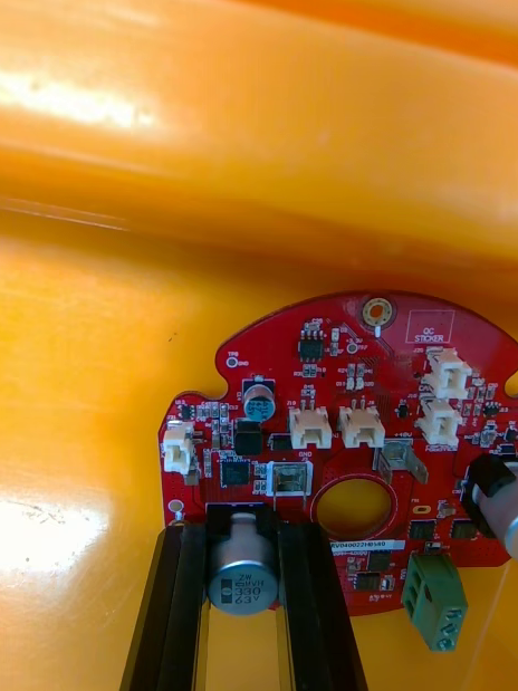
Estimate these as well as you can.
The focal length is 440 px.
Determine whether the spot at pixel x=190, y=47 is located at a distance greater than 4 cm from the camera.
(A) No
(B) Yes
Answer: (B) Yes
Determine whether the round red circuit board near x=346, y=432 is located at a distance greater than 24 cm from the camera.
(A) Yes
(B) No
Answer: (B) No
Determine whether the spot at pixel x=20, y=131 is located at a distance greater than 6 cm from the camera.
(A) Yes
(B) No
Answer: (A) Yes
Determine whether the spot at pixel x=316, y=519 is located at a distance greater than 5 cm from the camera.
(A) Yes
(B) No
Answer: (A) Yes
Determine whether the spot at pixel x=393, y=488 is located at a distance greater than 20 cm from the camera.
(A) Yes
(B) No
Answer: (B) No
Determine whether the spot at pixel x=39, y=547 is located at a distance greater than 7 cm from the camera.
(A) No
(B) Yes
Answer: (B) Yes
